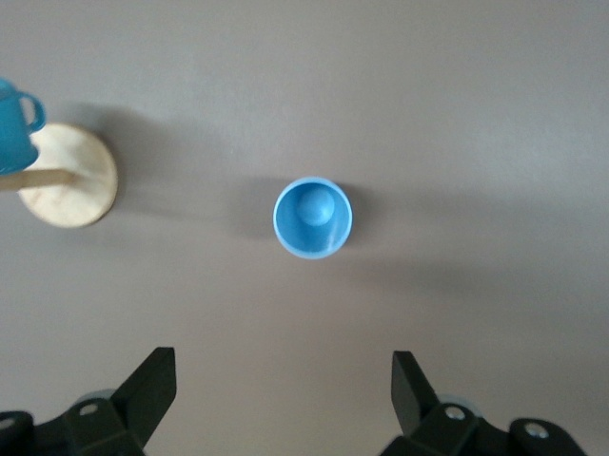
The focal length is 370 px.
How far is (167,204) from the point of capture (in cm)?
47.4

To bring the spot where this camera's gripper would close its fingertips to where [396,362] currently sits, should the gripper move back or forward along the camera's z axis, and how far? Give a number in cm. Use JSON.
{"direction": "back", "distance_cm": 2.0}

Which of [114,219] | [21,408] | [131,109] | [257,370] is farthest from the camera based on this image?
[21,408]

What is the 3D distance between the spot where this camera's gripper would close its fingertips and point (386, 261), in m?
0.331

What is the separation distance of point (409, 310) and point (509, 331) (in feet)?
0.447

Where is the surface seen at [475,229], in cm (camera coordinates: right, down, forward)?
(21.0, -0.3, 46.1)

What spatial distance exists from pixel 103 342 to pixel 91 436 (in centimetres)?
50.0

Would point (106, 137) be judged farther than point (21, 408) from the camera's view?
No

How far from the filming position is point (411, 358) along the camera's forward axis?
0.461 feet

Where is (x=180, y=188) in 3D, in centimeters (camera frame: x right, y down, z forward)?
(-16.2, -5.6, 46.9)

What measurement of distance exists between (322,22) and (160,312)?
42.3 cm

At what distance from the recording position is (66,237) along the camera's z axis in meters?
0.490

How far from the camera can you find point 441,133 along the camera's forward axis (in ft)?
1.441

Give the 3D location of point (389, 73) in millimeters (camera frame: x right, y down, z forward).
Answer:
(96, -185, 428)

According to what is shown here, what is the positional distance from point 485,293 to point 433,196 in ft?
0.482

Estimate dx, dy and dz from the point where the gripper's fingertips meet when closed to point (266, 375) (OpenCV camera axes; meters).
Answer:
(-0.047, 0.140, 0.352)

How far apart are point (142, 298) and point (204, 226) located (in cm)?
13.7

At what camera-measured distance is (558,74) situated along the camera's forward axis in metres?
0.419

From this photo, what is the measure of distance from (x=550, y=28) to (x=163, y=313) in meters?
0.590

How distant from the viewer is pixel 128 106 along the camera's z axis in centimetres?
45.1

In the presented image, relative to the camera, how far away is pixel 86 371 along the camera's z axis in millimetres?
530

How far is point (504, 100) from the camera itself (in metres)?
0.428

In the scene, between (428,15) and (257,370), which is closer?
(428,15)

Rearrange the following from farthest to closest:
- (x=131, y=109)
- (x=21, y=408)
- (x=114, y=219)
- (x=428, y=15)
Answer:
(x=21, y=408), (x=114, y=219), (x=131, y=109), (x=428, y=15)

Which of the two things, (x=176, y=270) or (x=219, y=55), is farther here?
(x=176, y=270)

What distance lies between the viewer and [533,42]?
414 millimetres

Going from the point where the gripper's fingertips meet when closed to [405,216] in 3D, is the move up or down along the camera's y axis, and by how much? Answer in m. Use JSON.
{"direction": "up", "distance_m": 0.082}
